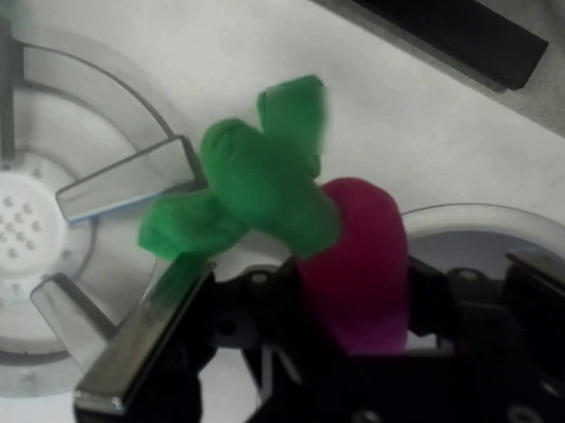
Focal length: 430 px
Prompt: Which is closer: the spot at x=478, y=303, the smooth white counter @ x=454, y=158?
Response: spot at x=478, y=303

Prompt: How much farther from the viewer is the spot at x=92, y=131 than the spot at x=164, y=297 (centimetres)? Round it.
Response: 6

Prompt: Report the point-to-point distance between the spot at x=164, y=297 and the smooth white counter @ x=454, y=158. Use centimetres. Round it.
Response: 14

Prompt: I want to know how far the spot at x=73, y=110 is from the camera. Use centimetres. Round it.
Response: 18

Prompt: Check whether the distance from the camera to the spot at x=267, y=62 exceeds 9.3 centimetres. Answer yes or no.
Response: Yes.

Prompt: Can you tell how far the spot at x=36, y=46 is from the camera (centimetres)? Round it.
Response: 17

